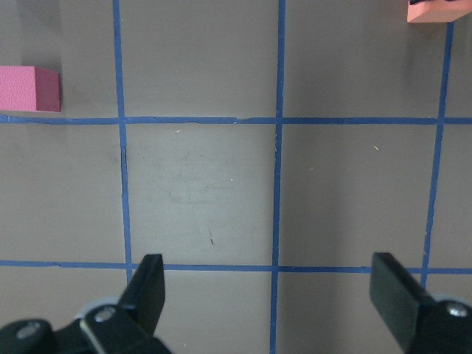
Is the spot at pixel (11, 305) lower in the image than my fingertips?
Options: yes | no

yes

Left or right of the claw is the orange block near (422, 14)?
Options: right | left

right

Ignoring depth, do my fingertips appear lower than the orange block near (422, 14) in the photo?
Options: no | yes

yes

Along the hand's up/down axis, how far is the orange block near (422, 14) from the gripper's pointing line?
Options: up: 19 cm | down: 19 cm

up: 19 cm

